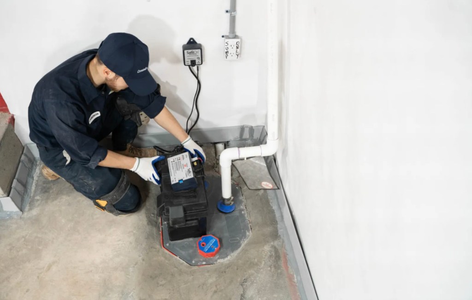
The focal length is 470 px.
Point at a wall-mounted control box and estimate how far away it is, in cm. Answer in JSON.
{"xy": [192, 53], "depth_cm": 213.8}
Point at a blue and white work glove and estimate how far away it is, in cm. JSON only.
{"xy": [148, 168], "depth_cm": 210.9}
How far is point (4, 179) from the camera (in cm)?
220.1
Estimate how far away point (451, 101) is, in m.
1.11
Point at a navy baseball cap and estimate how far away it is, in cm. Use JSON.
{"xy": [128, 61], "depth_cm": 179.7}
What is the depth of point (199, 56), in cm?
215.3
